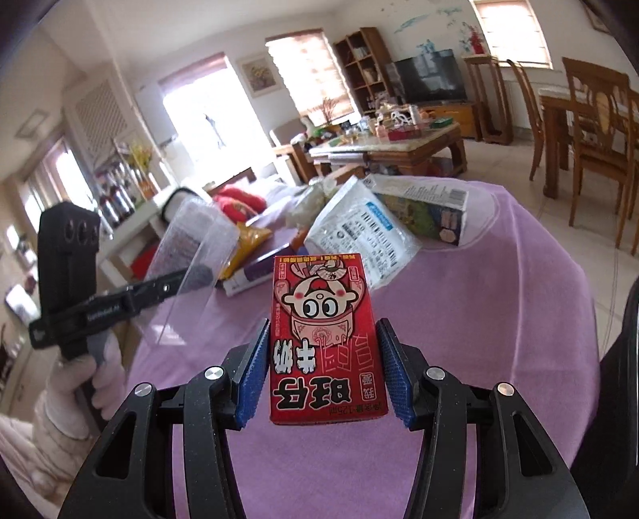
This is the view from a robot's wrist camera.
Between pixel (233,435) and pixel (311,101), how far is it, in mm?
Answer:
4241
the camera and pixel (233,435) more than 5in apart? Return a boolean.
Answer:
true
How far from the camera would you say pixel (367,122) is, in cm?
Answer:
220.9
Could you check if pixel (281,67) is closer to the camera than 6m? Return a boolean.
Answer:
true
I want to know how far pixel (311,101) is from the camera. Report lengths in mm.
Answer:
3431
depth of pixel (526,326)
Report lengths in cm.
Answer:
13.3
